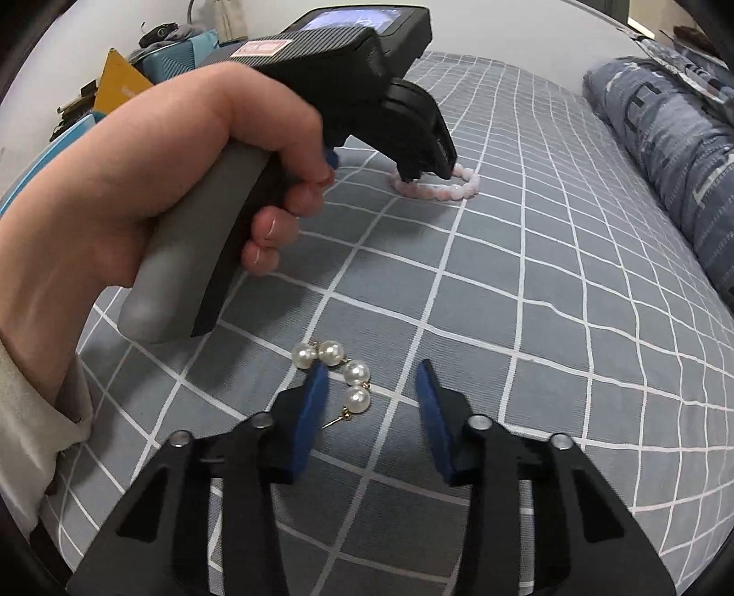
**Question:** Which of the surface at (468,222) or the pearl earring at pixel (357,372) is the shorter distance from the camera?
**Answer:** The pearl earring at pixel (357,372)

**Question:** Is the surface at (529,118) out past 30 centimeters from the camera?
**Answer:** Yes

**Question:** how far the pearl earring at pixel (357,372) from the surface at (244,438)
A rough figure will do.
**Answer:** Roughly 6 centimeters

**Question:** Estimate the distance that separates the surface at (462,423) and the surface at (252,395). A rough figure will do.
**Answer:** Roughly 9 centimeters

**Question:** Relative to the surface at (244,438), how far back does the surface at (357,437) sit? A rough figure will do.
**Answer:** Roughly 4 centimeters

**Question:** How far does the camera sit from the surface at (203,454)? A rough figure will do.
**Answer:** Roughly 6 centimeters

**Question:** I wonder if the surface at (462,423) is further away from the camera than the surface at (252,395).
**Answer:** No

